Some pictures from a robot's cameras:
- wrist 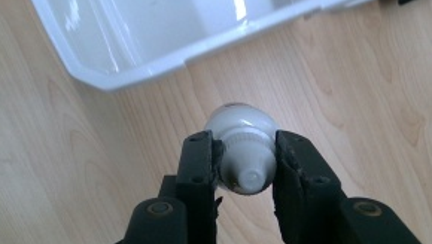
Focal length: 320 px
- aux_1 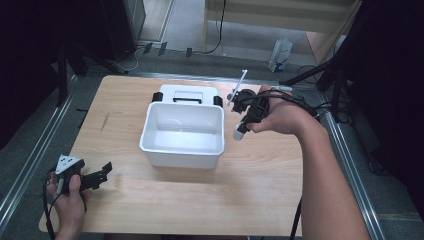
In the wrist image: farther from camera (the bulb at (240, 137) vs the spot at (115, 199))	The spot at (115, 199).
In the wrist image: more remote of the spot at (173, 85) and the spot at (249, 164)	The spot at (173, 85).
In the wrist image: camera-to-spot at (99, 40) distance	271mm.
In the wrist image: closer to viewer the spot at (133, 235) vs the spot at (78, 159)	The spot at (133, 235).
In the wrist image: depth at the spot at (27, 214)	281mm.
